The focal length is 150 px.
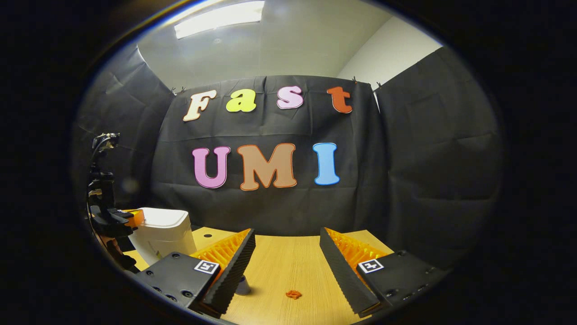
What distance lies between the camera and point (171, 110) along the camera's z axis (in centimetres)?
89.2

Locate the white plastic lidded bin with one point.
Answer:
(164, 232)

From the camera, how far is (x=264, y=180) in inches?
36.10

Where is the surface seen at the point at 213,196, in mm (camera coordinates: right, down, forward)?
(-459, 150, 904)

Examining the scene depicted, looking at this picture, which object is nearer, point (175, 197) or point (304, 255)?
point (304, 255)

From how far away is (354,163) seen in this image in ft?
2.997

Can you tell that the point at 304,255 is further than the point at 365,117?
No

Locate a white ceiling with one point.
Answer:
(288,40)

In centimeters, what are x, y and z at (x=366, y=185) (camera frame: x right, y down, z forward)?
(57.3, 6.6, 90.1)

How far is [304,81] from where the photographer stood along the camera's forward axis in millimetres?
979

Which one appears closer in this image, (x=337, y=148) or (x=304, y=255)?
(x=304, y=255)

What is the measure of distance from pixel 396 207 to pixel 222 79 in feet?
9.850

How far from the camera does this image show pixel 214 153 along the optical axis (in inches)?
36.45

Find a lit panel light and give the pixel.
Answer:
(221, 18)

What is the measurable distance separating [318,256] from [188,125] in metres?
1.283

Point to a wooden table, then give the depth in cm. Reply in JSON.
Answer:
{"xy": [279, 266], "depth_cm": 49.4}

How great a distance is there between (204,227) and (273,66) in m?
2.689

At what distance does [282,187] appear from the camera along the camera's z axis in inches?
35.90

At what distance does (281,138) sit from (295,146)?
0.366 ft

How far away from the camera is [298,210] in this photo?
89.6 cm

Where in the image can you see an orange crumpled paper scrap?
[293,294]

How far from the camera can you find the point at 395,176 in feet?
2.813
